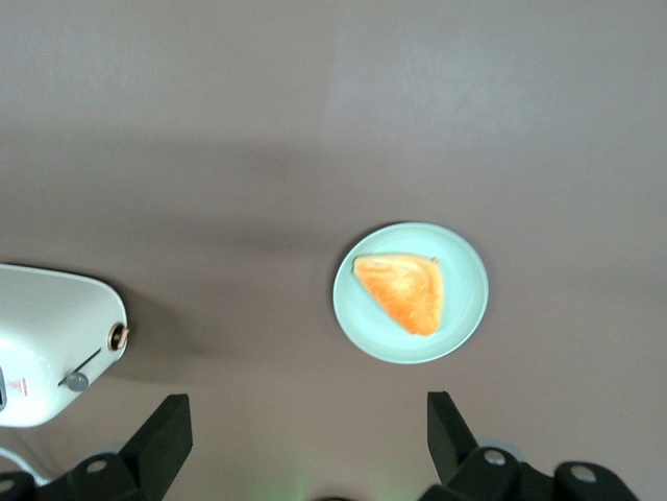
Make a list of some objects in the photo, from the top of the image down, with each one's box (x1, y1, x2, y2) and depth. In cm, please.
light green plate: [334, 222, 489, 364]; 55.5 cm
toasted bread slice: [353, 254, 444, 336]; 50.3 cm
white toaster: [0, 264, 128, 427]; 45.7 cm

